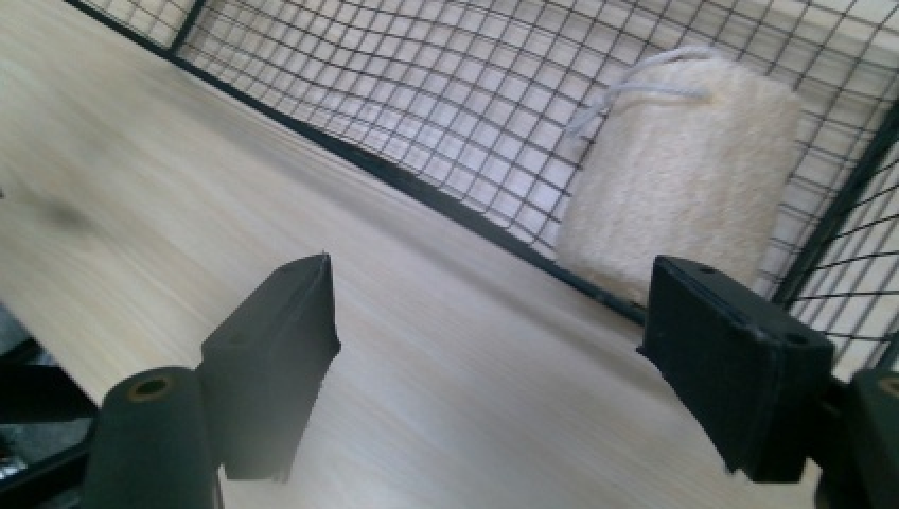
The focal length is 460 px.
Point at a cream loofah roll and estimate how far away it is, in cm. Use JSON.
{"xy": [679, 189], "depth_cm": 13.3}
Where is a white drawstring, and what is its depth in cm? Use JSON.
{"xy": [660, 60], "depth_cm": 15.3}
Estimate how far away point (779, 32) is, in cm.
19.0
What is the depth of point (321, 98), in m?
0.260
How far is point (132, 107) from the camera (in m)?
0.308
